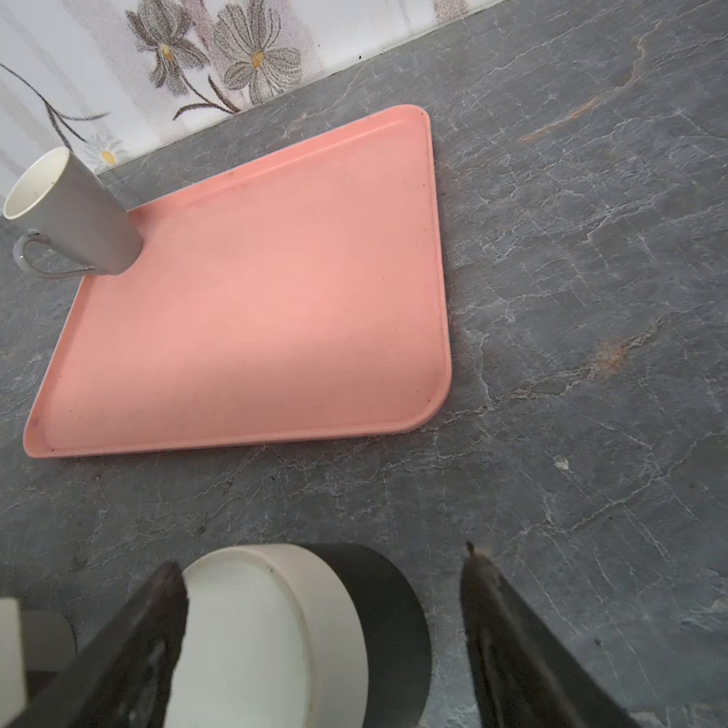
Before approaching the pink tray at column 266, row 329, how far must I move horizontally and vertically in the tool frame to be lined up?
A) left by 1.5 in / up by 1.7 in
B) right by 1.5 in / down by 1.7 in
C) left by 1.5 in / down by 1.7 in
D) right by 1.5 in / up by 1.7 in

C) left by 1.5 in / down by 1.7 in

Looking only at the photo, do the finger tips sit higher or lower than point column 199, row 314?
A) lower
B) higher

A) lower

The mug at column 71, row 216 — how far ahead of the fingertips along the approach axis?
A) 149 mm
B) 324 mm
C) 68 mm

B) 324 mm

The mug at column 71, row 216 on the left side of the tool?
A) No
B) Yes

B) Yes

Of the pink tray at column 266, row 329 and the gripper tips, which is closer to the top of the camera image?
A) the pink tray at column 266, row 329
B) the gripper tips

A) the pink tray at column 266, row 329

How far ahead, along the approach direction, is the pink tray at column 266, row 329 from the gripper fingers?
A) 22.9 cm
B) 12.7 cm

A) 22.9 cm

